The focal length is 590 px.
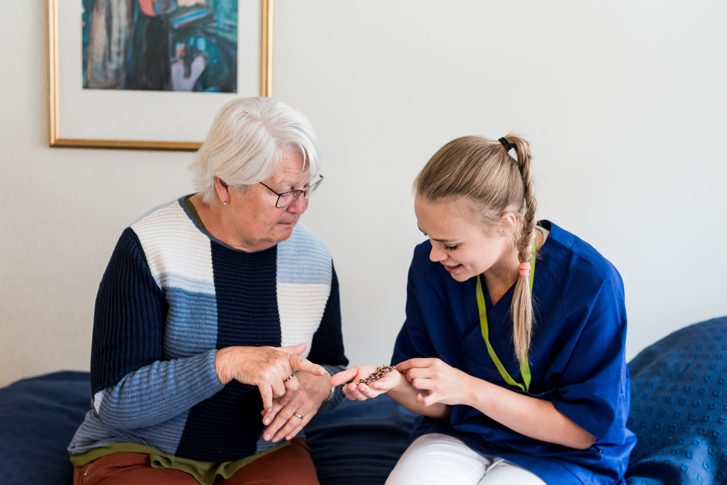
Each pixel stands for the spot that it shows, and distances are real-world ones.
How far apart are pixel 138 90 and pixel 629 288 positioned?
5.77ft

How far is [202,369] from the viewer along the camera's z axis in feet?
4.02

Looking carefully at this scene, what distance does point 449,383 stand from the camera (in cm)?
118

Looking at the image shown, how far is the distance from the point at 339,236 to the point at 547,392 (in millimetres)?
953

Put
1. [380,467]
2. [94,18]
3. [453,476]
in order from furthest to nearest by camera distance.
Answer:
[94,18]
[380,467]
[453,476]

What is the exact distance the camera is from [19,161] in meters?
1.93

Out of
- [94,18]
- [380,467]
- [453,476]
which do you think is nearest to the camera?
[453,476]

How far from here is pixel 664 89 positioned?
1924 mm

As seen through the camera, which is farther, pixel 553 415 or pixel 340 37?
pixel 340 37

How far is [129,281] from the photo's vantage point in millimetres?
1279

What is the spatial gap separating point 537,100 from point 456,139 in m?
0.82

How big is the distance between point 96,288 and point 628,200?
182cm

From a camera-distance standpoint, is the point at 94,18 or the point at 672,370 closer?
the point at 672,370

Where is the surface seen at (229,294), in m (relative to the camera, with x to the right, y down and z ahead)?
(-0.31, 0.12, 1.38)

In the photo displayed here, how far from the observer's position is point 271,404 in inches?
47.8

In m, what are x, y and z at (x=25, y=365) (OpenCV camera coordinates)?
(-1.17, 0.42, 2.05)

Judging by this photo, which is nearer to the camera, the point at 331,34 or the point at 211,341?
the point at 211,341

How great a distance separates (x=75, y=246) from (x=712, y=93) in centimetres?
216

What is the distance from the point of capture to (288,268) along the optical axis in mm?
1471

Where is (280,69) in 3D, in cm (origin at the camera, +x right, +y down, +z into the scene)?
(-27, -56, 191)

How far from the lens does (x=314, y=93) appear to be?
1.93 metres

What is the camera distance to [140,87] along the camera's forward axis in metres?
1.89

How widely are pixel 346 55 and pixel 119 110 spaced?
29.5 inches
